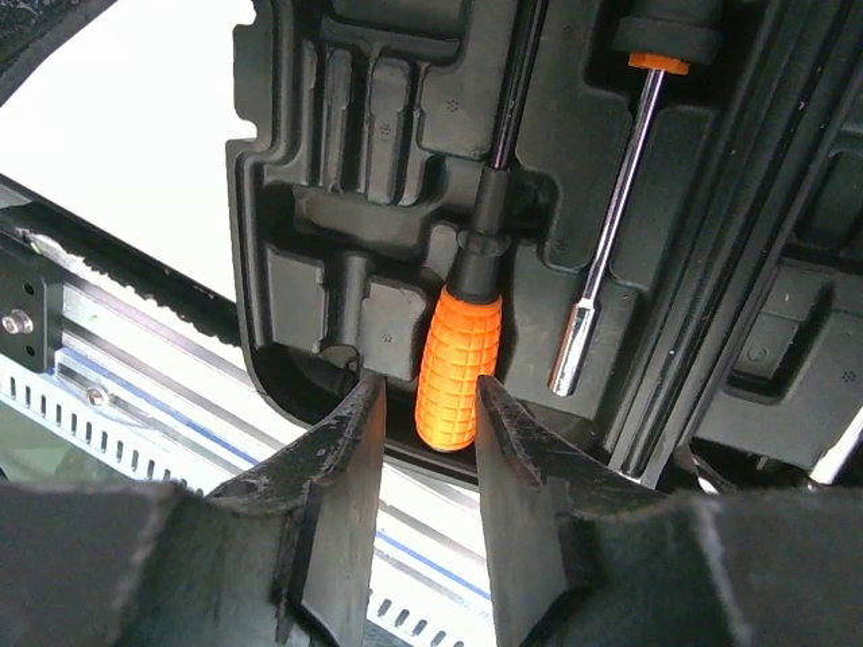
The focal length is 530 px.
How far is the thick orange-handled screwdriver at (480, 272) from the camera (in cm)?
17.0
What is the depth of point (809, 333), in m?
0.149
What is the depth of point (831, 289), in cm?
14.4
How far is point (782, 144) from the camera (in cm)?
12.7
